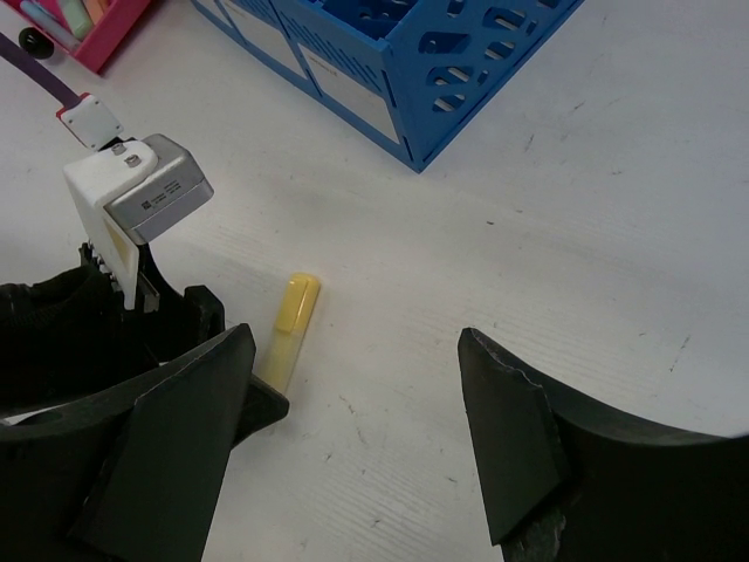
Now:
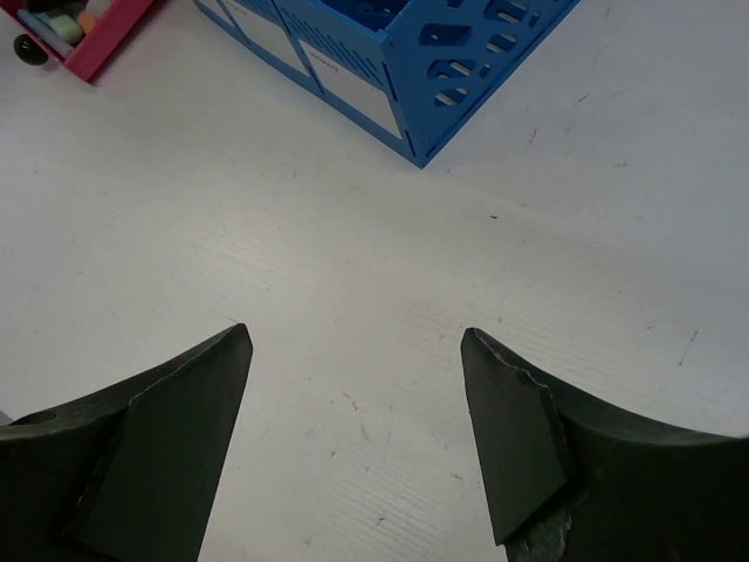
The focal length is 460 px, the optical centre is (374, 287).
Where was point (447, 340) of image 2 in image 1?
[443, 344]
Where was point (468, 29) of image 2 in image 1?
[467, 36]
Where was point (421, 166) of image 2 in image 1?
[419, 171]
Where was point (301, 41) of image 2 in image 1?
[300, 45]
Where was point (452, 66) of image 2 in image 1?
[450, 72]
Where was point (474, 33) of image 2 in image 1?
[473, 40]
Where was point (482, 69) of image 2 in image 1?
[480, 75]
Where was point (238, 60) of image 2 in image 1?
[235, 60]
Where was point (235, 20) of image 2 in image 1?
[233, 21]
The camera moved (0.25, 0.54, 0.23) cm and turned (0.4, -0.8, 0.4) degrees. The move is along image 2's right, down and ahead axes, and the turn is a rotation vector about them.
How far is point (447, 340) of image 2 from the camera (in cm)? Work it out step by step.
Match in image 1: (443, 344)
Lens distortion: small
Without the rotation = (443, 344) rotated by (-0.4, 0.8, -0.4) degrees = (450, 347)
Parallax in y = 347 - 340 = 7 px, too small to triangulate
Depth by eye ~ 30.7 cm
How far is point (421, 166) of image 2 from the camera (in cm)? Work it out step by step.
Match in image 1: (419, 171)
Lens distortion: small
Without the rotation = (419, 171) rotated by (-0.4, 0.8, -0.4) degrees = (425, 174)
Parallax in y = 174 - 166 = 8 px, too small to triangulate
Depth by eye ~ 34.6 cm
